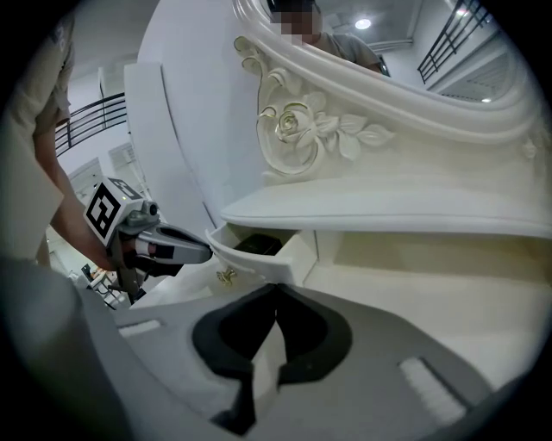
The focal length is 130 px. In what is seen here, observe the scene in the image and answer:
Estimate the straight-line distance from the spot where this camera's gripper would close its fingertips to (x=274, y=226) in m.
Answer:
0.049

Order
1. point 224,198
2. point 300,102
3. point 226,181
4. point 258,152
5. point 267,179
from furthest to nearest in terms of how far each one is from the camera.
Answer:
point 224,198 > point 226,181 > point 258,152 > point 267,179 > point 300,102

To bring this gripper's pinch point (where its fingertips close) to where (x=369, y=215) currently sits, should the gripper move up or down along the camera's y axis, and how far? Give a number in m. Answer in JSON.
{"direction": "up", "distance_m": 0.055}

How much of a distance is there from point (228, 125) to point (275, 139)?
0.245 metres

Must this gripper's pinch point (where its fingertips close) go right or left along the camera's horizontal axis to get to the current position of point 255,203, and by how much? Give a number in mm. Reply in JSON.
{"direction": "left", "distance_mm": 25}

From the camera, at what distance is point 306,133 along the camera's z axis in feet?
0.551

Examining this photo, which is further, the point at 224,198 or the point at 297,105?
the point at 224,198

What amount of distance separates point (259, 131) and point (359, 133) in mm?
175

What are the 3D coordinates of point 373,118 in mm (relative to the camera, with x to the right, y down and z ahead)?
(123, -129, 118)

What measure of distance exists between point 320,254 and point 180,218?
2.564 feet

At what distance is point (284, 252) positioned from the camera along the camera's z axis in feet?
0.384

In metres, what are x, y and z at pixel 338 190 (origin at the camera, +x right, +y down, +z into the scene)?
(0.070, -0.033, 0.140)

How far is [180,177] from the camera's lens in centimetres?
61.9

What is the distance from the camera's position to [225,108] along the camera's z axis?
1.016ft

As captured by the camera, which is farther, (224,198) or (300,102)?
(224,198)

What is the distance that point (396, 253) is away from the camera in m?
0.130

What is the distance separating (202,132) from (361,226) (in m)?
0.619

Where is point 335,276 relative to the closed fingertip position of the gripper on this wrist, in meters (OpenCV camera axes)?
(0.077, 0.016, 0.034)

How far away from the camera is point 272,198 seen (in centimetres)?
18.5

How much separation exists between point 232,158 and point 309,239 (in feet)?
1.306

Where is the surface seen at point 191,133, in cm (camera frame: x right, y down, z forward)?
(-40.6, -40.2, 48.1)

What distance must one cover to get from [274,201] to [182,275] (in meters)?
0.257

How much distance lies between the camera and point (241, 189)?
0.451 m

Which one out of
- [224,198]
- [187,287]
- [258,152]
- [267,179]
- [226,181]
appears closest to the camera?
[187,287]

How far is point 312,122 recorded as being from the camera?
6.46 inches

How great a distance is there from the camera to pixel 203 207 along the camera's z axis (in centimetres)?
73.6

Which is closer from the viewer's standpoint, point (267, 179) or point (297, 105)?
point (297, 105)
